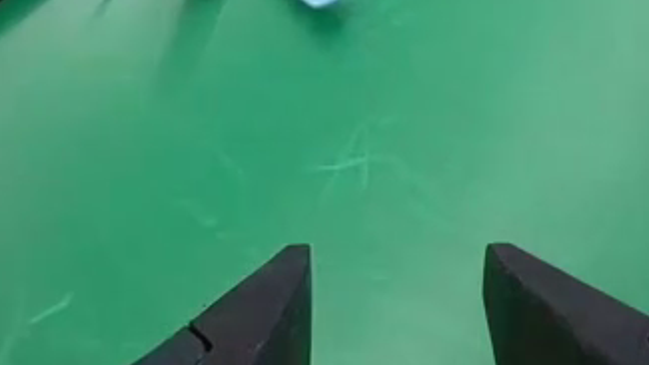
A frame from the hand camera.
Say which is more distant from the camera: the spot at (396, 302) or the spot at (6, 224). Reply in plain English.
The spot at (6, 224).
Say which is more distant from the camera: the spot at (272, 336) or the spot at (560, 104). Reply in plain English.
The spot at (560, 104).
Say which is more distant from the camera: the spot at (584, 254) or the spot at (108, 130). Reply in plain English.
The spot at (108, 130).
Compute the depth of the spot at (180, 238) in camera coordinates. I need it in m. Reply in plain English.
Estimated at 0.254m.
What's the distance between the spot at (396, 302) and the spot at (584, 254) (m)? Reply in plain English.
They're about 0.068m apart.
